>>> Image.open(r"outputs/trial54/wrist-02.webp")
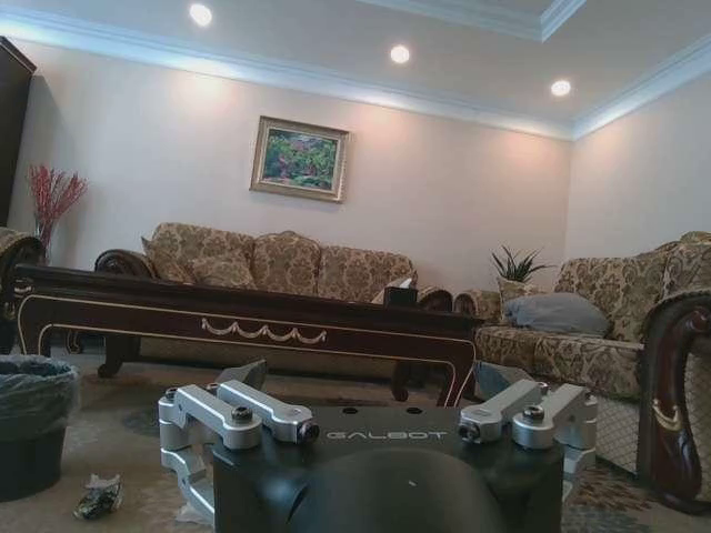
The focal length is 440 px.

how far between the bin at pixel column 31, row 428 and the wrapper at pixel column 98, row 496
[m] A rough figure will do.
0.2 meters
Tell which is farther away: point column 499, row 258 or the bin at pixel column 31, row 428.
Point column 499, row 258
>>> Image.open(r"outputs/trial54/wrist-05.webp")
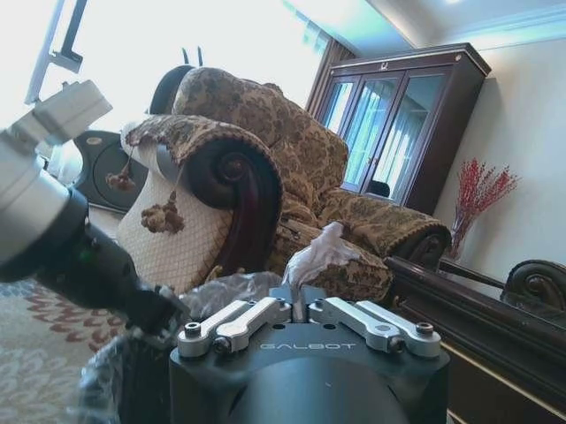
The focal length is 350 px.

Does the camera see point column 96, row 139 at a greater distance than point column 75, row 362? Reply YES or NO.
YES
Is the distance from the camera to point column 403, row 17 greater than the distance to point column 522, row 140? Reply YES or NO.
YES
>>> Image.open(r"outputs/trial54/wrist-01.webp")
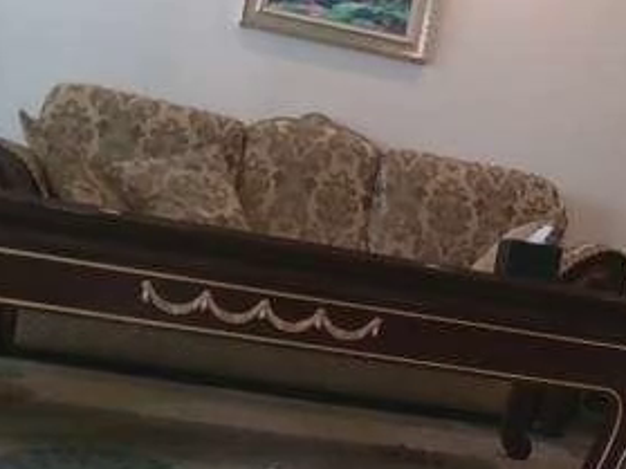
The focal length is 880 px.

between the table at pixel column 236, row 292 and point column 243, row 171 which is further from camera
Point column 243, row 171
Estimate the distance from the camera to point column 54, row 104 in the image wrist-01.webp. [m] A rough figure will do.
3.3 meters
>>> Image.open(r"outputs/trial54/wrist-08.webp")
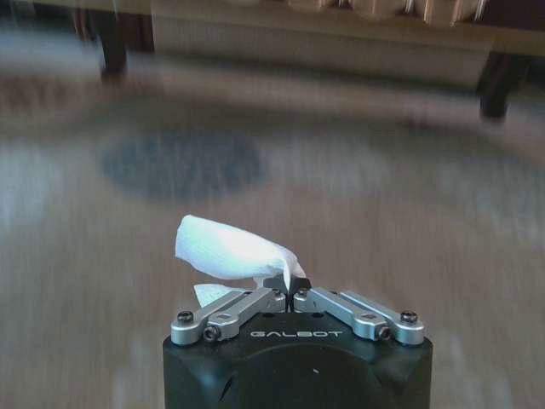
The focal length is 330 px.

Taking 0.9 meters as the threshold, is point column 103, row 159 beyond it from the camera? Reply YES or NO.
NO
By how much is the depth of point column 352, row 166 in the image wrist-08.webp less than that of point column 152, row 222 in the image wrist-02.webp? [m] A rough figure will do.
2.6 meters
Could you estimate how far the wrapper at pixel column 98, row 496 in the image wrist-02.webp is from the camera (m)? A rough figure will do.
0.9 meters
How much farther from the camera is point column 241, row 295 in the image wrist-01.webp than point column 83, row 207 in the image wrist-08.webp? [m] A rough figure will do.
1.1 meters
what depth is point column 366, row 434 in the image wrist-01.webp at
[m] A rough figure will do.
2.4 meters
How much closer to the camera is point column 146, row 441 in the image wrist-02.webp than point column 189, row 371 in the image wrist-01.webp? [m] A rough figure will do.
1.4 meters
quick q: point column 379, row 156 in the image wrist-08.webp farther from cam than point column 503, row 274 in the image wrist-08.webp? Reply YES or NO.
YES
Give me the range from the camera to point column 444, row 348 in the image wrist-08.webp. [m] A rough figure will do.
0.4 meters
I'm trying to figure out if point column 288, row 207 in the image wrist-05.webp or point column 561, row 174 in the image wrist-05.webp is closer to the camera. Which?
Point column 288, row 207 in the image wrist-05.webp
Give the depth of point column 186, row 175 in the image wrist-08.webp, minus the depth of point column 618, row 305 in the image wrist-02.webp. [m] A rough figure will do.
-1.5 meters
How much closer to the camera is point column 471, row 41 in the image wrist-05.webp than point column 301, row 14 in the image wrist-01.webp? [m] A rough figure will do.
0.8 meters
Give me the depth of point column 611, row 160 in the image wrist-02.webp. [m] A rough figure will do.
3.5 meters
